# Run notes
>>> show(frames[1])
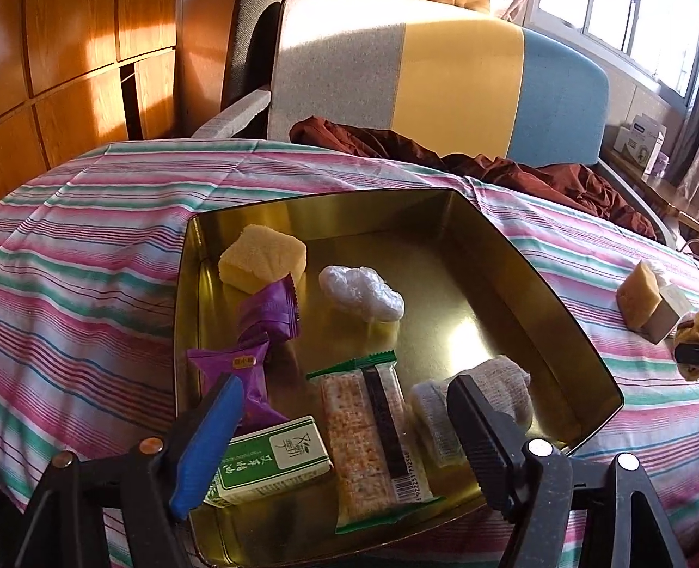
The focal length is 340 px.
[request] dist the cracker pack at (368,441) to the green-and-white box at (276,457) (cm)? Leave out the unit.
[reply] 5.2
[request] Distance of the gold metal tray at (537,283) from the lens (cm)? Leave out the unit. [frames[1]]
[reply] 25.5
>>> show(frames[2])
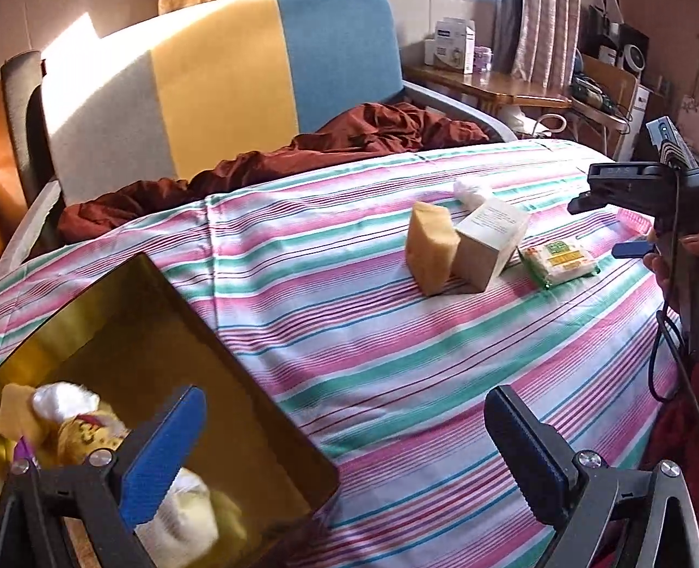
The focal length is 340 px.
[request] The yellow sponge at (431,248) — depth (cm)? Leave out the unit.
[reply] 27.9
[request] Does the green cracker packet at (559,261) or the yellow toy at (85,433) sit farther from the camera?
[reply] green cracker packet
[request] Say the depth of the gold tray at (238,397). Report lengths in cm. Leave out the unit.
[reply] 23.5
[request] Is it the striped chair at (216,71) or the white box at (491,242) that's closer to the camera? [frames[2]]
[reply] white box
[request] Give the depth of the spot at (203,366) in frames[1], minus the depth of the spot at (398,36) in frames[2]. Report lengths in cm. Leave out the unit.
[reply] -93.9
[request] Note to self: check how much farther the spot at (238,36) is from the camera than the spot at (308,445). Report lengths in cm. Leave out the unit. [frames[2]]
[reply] 54.7
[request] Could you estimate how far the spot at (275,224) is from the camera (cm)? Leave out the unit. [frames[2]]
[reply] 38.8
